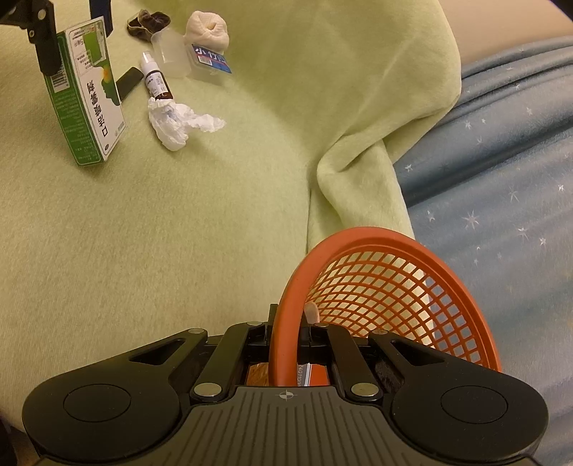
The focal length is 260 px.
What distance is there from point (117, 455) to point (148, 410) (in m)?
0.01

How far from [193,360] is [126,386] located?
2.4 centimetres

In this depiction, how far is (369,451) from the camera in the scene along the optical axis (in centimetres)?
4.2

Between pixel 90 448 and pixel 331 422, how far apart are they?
0.161 ft

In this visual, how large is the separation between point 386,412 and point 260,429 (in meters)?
0.03

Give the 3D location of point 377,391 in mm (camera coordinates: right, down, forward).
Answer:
(29, 31, 59)

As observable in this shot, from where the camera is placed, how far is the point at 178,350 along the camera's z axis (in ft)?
0.26

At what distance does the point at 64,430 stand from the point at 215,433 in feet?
0.11

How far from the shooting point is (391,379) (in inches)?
2.67

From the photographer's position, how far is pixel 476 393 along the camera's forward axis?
0.164ft

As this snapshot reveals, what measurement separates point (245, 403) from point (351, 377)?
0.092 ft

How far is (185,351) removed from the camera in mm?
79

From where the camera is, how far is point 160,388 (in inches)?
2.40

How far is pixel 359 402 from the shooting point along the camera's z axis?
57 mm

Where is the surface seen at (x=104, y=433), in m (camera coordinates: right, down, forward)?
(-0.031, 0.035, 0.044)

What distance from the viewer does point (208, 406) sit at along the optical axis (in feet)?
0.19

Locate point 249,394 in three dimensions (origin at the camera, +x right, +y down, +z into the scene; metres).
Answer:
(-0.001, 0.031, 0.061)

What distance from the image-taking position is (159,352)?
79mm
